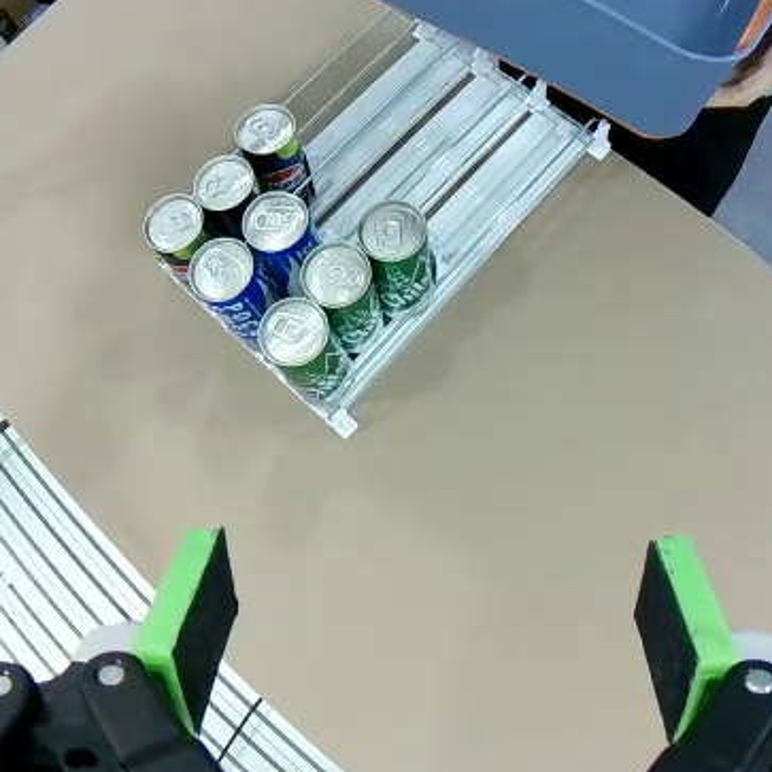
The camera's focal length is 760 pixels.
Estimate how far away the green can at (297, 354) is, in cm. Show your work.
True span ≈ 4.8 cm
Edge pixels: (280, 372), (328, 324)
Span in the image = sqrt((328 - 280)^2 + (372 - 324)^2) = 68 px
Distance from the camera = focal length * true span / span in the image = 760 * 4.8 / 68 = 53.6 cm
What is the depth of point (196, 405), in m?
0.676
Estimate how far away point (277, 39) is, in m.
0.795
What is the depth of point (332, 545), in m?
0.630
